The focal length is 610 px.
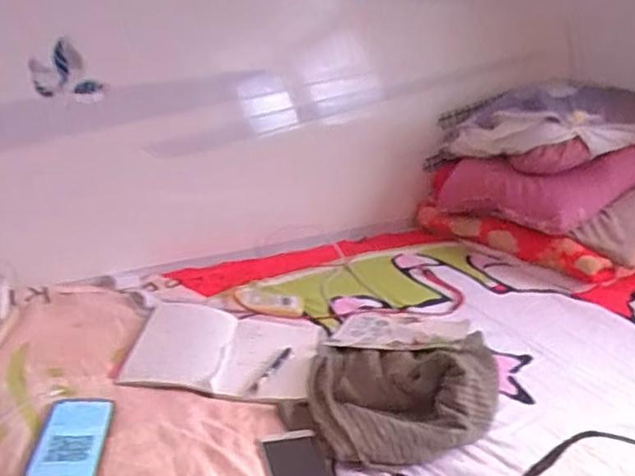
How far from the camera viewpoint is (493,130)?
1.30 meters

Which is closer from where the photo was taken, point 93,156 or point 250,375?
point 250,375

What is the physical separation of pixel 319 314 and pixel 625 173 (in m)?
0.80

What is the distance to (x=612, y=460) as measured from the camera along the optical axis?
0.77 meters

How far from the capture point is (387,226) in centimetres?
149.0

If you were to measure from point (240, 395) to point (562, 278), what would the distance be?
28.62 inches

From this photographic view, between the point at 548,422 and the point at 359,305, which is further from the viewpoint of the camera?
the point at 359,305

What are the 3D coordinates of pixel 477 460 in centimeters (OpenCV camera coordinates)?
(19.2, 26.8, 73.6)

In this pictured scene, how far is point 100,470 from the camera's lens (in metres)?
0.68

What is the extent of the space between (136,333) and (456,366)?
0.48 meters

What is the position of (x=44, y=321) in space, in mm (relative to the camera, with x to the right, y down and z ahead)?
(-412, 126, 922)

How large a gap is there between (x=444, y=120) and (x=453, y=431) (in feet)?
3.16

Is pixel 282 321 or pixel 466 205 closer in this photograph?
pixel 282 321

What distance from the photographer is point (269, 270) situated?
1.23 m

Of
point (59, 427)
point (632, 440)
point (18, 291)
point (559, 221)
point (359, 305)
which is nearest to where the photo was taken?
point (59, 427)

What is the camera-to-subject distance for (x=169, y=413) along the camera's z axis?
79.1cm

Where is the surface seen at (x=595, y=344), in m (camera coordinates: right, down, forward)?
(0.472, 0.182, 1.042)

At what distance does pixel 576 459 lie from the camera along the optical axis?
76.5 cm

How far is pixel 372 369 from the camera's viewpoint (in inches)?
33.95

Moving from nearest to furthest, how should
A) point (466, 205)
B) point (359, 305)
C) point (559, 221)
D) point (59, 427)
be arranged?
point (59, 427), point (359, 305), point (559, 221), point (466, 205)

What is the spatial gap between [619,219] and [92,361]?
3.470 feet

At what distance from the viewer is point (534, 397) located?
2.906 ft

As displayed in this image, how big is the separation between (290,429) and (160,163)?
656 millimetres
